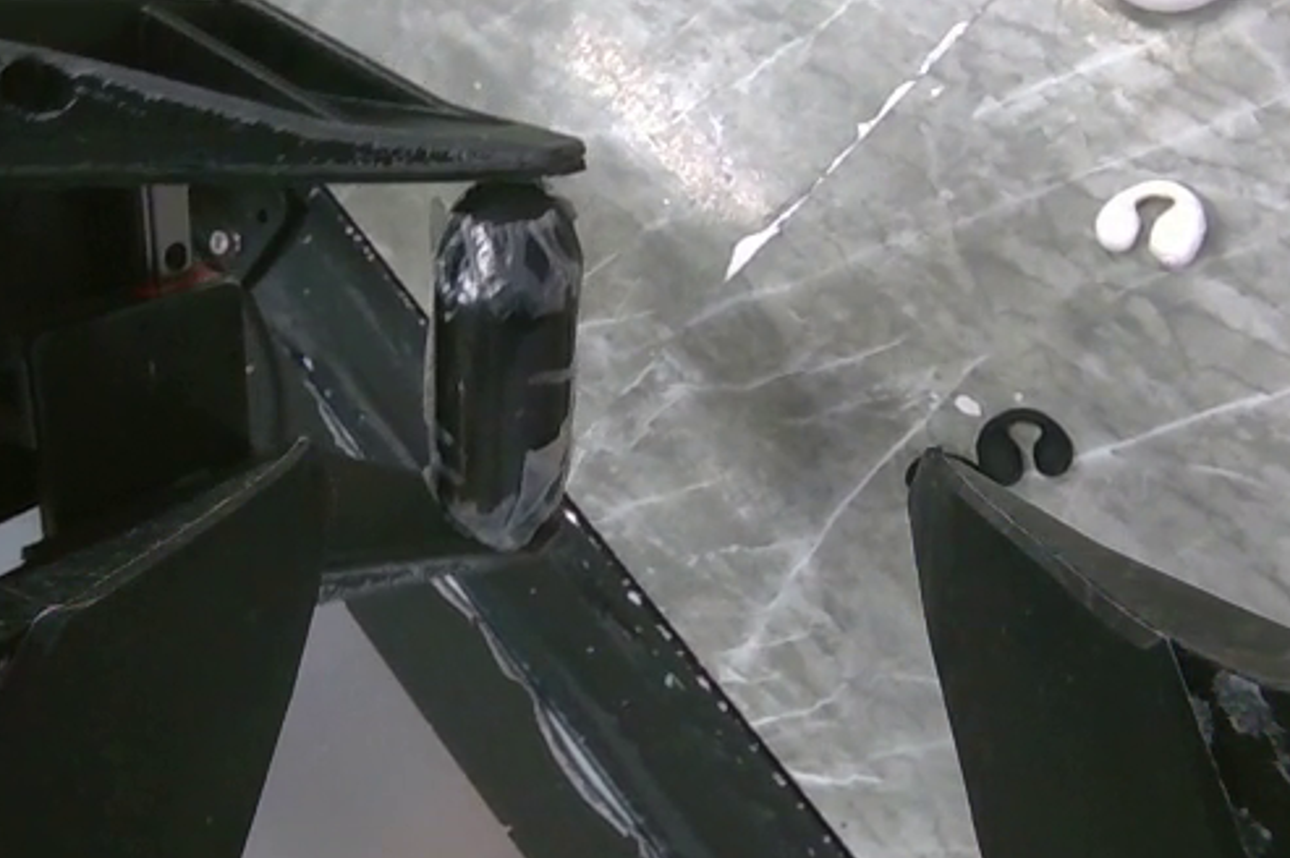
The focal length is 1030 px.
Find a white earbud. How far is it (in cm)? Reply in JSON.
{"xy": [1184, 226], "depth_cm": 27.7}
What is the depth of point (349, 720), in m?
0.445
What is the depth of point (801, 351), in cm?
34.1
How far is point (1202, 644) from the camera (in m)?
0.080
